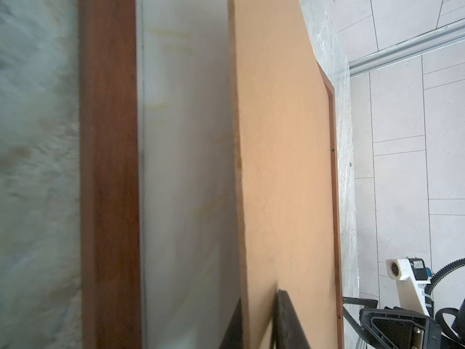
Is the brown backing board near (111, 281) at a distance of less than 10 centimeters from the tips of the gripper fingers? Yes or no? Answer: yes
